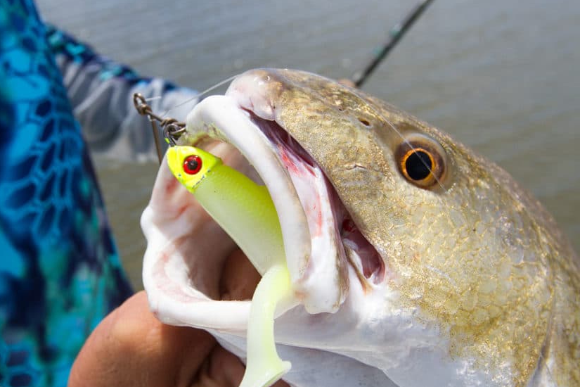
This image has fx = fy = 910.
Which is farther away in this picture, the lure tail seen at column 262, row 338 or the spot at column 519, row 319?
the spot at column 519, row 319

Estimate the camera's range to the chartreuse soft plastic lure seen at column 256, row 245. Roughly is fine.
32 centimeters

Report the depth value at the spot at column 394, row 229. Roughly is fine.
32 centimeters

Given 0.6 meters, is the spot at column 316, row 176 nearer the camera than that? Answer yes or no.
yes

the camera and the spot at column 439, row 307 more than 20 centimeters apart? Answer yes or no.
yes

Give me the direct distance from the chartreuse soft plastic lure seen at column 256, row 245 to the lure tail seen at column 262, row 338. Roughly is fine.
4 centimeters

